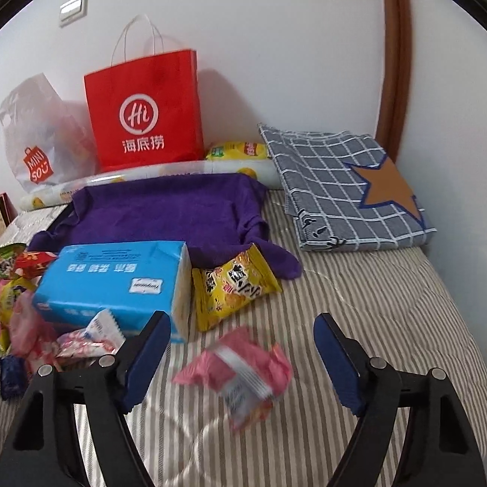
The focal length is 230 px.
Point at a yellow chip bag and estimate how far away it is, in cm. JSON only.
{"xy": [225, 288], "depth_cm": 20.1}
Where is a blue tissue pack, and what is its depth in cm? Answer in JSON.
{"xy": [133, 280], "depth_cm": 17.4}
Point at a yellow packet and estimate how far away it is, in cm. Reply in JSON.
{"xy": [237, 151], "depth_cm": 46.3}
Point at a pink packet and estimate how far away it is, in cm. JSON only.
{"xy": [250, 376], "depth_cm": 12.5}
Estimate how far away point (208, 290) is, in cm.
21.6
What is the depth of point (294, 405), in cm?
15.3
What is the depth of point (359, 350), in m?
0.073
